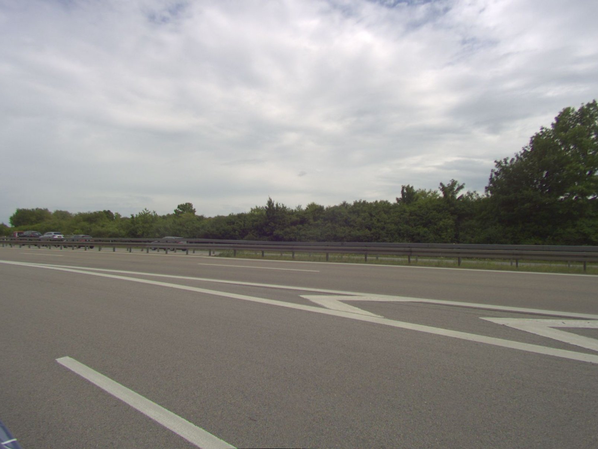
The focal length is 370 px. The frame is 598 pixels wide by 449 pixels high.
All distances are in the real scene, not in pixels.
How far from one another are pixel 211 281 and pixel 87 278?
4192 mm

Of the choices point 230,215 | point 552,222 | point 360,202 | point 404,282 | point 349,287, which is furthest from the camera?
point 230,215

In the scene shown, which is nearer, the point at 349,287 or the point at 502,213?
the point at 349,287

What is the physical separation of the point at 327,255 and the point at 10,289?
14.9 m

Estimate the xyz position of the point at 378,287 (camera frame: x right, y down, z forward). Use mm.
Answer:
(1961, 1538, 9497)

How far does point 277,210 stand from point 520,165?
2425 centimetres

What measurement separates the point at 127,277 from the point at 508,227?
33.2 metres

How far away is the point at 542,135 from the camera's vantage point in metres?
34.3

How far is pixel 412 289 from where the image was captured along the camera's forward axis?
9.10 meters

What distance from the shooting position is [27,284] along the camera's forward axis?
33.1ft

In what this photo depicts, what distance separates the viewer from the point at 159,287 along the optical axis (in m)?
9.57

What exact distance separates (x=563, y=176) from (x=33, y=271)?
34696 millimetres

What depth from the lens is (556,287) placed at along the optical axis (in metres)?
9.58

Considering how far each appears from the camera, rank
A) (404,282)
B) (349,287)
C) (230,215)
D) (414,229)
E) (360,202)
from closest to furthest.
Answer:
(349,287), (404,282), (414,229), (360,202), (230,215)

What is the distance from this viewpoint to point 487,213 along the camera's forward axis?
34284 mm

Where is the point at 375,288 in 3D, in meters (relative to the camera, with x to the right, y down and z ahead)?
(1.86, 1.53, 9.33)

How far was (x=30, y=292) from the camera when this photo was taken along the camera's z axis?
875 centimetres

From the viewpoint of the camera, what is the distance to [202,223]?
52367 millimetres

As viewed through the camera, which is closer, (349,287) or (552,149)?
(349,287)

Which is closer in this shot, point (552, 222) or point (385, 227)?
point (552, 222)

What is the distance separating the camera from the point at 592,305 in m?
7.42

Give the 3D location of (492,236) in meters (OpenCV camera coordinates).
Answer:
(16.11, 0.99, 32.28)

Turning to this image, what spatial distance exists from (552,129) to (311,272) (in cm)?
3027
